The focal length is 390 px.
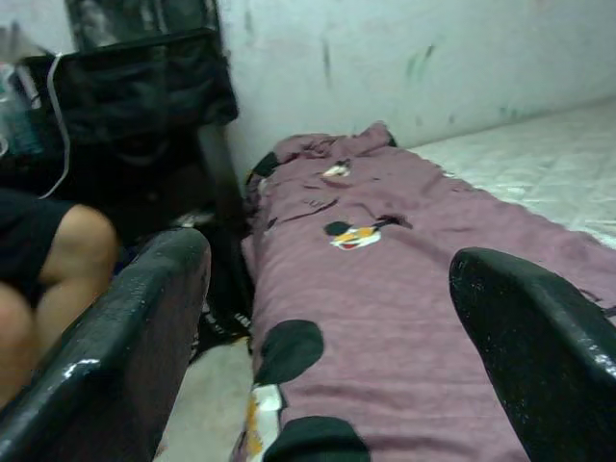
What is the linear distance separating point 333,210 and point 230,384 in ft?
1.773

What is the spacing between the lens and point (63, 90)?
2.898 feet

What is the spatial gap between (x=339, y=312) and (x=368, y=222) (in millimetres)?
296

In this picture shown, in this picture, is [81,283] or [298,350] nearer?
[298,350]

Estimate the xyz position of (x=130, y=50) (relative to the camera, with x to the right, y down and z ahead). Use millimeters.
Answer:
(-405, -403, 881)

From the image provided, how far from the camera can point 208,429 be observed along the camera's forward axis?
0.885 meters

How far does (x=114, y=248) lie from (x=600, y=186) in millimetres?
897

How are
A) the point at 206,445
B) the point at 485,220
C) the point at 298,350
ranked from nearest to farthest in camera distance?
the point at 298,350, the point at 485,220, the point at 206,445

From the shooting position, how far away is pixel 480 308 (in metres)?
0.089

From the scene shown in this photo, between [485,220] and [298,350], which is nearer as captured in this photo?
[298,350]

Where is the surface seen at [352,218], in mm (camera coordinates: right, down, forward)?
(82, -20, 753)

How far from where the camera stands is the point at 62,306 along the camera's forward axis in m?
0.707

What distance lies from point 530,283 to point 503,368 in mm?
20

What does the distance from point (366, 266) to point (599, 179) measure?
0.497m

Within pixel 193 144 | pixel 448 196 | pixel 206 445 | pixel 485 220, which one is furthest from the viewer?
pixel 193 144

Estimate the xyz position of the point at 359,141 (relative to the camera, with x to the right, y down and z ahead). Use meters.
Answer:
(0.162, -0.286, 1.283)

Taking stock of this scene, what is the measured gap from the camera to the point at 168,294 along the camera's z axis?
72mm

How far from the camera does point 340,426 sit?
0.905ft

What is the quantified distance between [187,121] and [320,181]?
35.7 cm

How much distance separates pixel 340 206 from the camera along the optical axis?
84.4 centimetres

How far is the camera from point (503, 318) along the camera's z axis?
8.0cm

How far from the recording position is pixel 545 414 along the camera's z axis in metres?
0.068

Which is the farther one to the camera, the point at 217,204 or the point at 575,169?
the point at 217,204
